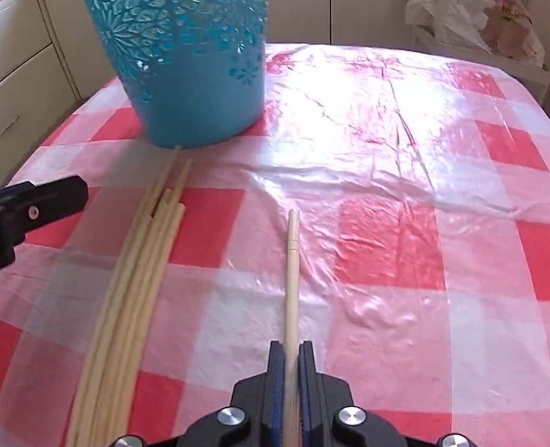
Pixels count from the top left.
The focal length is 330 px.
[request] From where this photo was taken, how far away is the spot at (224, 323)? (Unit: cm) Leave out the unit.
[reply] 14.0
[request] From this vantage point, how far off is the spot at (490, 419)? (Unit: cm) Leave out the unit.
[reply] 9.4
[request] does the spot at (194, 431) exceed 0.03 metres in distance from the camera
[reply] yep
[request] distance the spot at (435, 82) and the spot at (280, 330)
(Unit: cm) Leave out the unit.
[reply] 28.3
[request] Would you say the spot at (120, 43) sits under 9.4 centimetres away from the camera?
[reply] nope
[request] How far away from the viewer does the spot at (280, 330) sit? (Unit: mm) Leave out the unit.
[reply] 136
